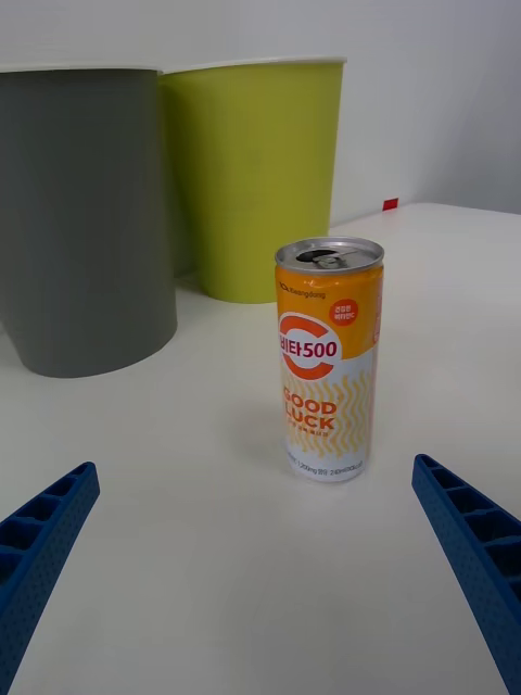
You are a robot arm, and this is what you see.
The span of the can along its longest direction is 137 millimetres.
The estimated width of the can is 48 millimetres.
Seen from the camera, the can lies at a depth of 206 millimetres.
